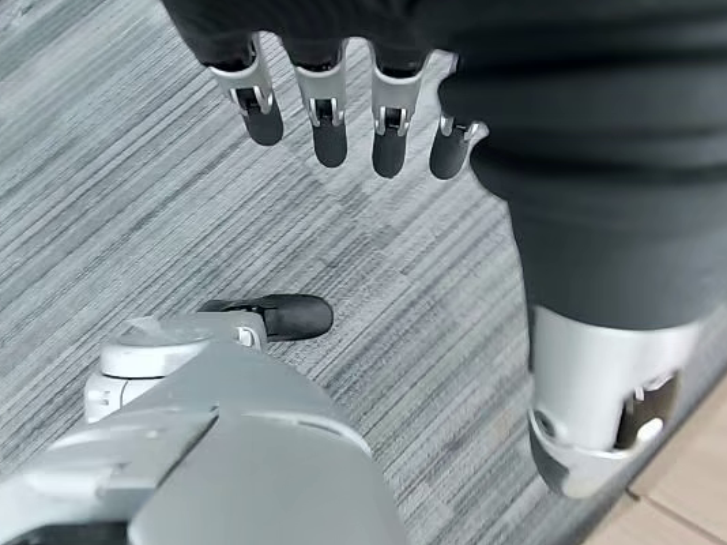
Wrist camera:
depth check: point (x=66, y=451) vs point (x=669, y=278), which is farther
point (x=66, y=451)
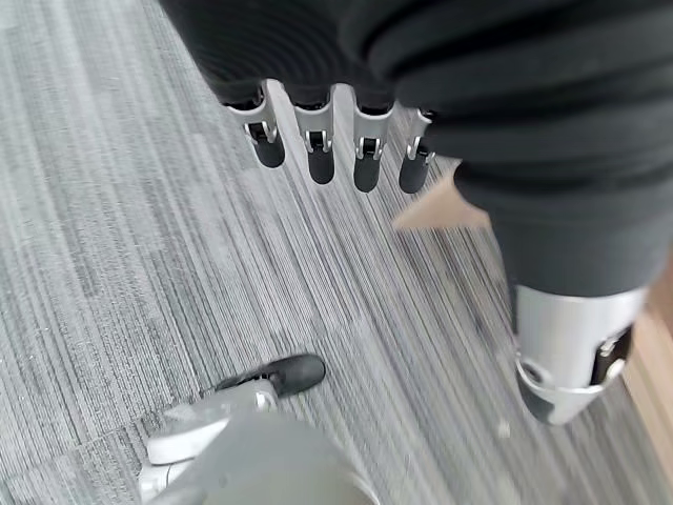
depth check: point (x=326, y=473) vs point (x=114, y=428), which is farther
point (x=114, y=428)
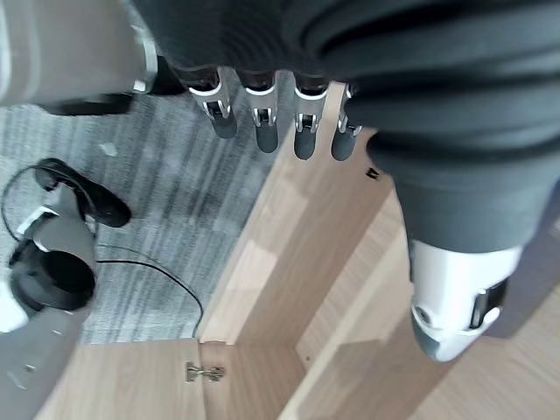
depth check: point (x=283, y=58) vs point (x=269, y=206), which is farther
point (x=269, y=206)
